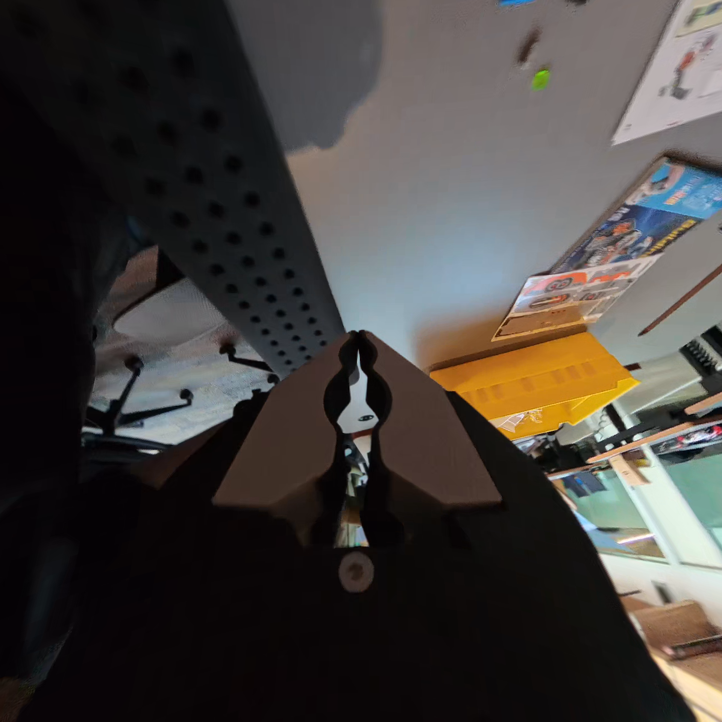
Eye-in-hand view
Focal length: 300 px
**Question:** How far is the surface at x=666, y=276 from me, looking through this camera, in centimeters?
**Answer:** About 39.6 cm from the camera.

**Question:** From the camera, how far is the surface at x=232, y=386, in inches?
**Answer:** About 70.1 in.

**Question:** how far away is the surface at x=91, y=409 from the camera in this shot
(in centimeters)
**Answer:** Somewhere near 142.7 cm.

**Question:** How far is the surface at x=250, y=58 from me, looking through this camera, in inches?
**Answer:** 5.9 in, roughly.

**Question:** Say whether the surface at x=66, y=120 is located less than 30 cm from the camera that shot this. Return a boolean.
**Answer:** true

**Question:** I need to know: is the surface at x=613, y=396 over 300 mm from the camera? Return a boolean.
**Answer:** true

